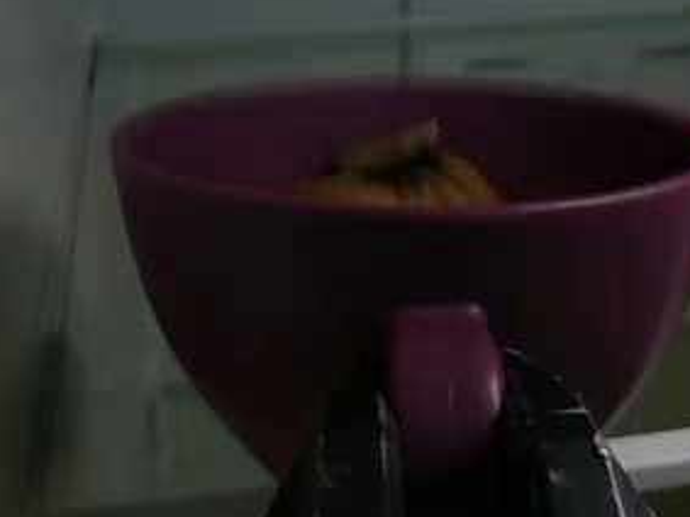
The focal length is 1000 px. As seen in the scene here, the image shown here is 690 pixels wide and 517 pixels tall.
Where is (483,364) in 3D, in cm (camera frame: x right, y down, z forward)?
(1.4, 1.0, 9.6)

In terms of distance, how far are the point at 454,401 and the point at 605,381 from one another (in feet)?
0.162

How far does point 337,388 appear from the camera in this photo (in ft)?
0.305

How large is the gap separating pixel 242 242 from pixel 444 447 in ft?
0.129

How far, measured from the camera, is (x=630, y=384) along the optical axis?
0.141 metres

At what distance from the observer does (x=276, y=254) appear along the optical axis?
115 millimetres

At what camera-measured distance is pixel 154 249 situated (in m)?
0.133

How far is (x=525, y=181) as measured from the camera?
0.211m

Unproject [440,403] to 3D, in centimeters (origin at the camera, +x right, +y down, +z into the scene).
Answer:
(0.9, 1.4, 9.2)

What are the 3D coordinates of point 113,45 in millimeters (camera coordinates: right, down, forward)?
(-92, -85, 399)

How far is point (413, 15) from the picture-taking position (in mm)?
420

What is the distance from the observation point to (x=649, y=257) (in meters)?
0.127

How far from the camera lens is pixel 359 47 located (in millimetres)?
422

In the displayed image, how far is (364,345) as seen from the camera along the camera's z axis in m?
0.117
